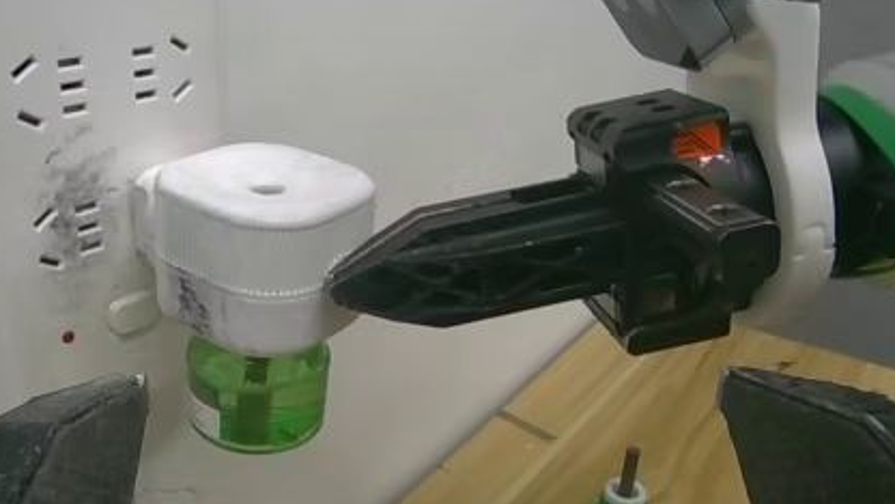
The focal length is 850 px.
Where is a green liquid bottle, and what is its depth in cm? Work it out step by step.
Location: (254, 406)
Edge pixels: (189, 392), (324, 402)
Span in pixels = √((324 − 189)² + (402 − 392)²) = 135 px
Actual span ≈ 3.8 cm
Distance = focal length × actual span / span in pixels = 850 × 3.8 / 135 = 23.9 cm
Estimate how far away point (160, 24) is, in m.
0.234
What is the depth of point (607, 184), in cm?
20.5
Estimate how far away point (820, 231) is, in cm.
20.2
